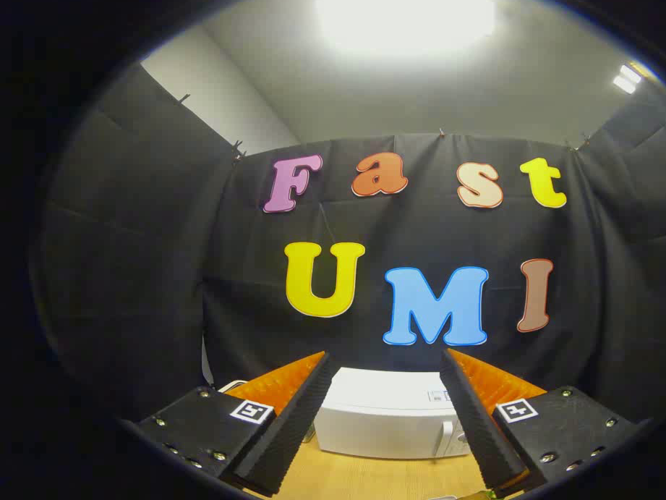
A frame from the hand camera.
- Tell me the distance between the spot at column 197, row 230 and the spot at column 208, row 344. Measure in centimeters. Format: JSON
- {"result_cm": 60.0}
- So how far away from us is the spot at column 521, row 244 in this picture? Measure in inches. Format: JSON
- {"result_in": 24.4}
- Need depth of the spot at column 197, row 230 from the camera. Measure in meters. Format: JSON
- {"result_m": 0.995}
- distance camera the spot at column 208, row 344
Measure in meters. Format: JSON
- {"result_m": 0.942}
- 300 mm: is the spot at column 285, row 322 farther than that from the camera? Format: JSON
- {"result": true}
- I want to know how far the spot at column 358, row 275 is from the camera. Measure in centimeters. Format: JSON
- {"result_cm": 80.1}
